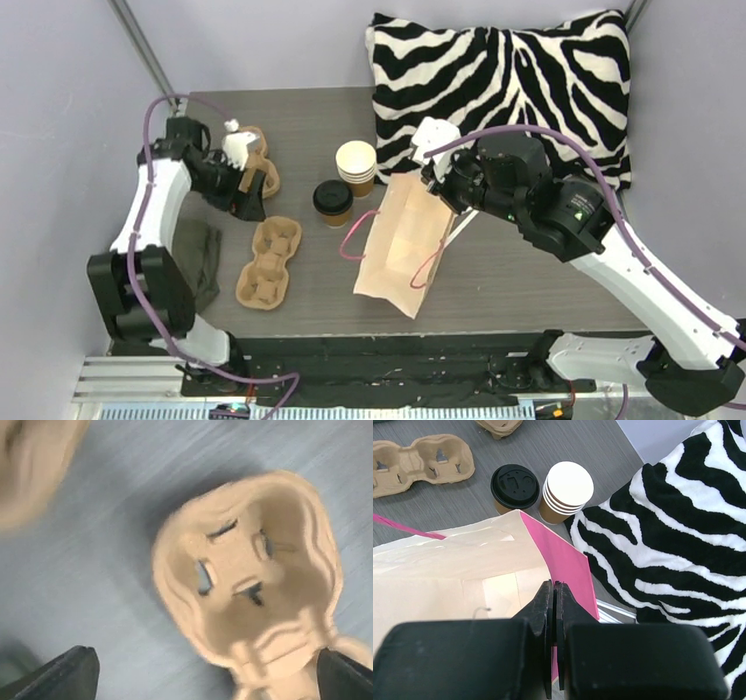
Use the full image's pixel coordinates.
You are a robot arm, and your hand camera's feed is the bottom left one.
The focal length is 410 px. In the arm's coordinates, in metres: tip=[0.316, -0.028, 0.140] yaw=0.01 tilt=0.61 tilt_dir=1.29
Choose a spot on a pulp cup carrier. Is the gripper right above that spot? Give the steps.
Pulp cup carrier: pixel (247, 578)
Where the gripper would land: (178, 595)
Gap right in the picture ≈ 0.052 m
Gap up in the picture ≈ -0.002 m
Picture right, in the arm's axes = (cos(yaw), sin(yaw)) = (cos(0.01), sin(0.01)) = (1.000, 0.010)
Picture up, in the arm's axes = (-sin(yaw), cos(yaw)) = (-0.010, 1.000)
Move = gap right × picture right + gap up × picture up = 0.052 × (1.000, 0.010) + (-0.002) × (-0.010, 1.000) = (0.052, -0.001) m
Target = tip + move = (0.316, -0.028) + (0.052, -0.001) = (0.368, -0.029) m
Distance to move = √(0.052² + (-0.001)²) = 0.052 m
Lined up (within 0.02 m)? 0.052 ≥ 0.02, so no
